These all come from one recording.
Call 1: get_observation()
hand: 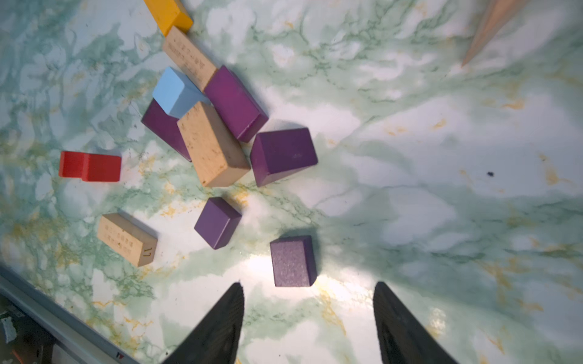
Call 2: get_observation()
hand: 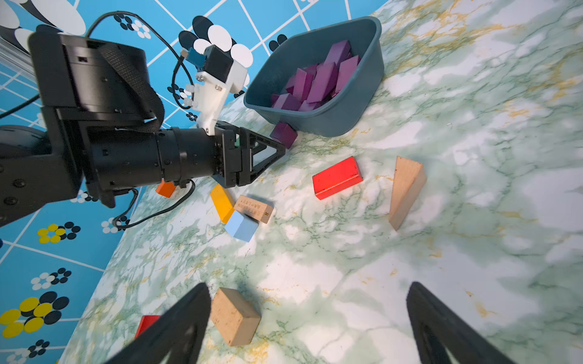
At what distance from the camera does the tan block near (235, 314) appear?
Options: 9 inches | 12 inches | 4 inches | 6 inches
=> 9 inches
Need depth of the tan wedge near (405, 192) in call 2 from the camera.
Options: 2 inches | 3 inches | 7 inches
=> 7 inches
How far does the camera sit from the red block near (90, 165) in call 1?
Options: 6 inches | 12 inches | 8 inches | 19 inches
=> 8 inches
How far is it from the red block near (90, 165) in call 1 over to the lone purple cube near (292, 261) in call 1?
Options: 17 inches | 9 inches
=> 9 inches
